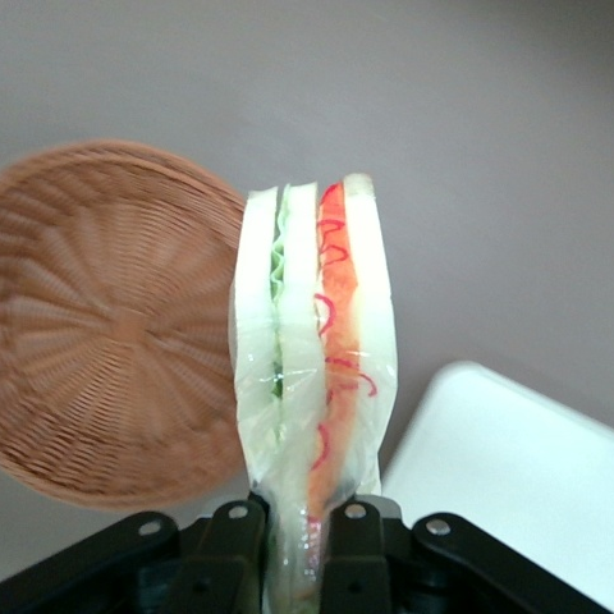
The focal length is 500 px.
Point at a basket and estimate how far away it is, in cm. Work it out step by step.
Pixel: (87, 262)
Opposite edges: (89, 142), (89, 505)
Apparent size = 505 − 142 = 363 px
Actual size ≈ 28.6 cm
Depth = focal length × actual size / apparent size = 500 × 28.6 / 363 = 39.4 cm
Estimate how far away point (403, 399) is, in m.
0.454
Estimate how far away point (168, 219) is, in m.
0.419
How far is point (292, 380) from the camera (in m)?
0.139
